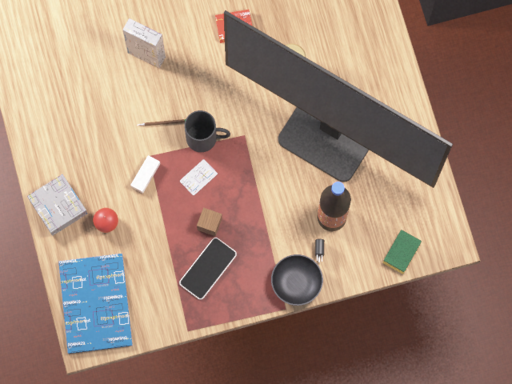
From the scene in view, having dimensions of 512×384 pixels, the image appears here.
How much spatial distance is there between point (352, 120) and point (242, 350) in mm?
1175

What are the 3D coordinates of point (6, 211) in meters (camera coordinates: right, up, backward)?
(-0.764, -0.060, -5.164)

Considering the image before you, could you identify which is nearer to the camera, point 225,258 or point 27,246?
point 225,258

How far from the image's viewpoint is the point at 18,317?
16.677ft

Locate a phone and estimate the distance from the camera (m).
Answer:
(208,268), 4.294 m

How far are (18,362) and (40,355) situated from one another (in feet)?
0.221

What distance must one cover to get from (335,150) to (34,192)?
78.0cm

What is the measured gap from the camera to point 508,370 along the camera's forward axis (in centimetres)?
505.0

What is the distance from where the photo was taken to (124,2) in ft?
14.701

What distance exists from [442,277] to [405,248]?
862mm

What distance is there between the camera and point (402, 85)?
4428 millimetres

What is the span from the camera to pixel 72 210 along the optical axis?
4300 mm

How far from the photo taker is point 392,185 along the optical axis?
171.68 inches

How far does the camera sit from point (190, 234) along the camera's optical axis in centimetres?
432.4

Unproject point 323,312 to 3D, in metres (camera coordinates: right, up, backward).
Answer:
(0.204, -0.363, -5.091)

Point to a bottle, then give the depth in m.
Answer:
(334, 207), 4.128 m

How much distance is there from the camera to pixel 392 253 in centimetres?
428.2

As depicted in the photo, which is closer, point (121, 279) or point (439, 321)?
point (121, 279)
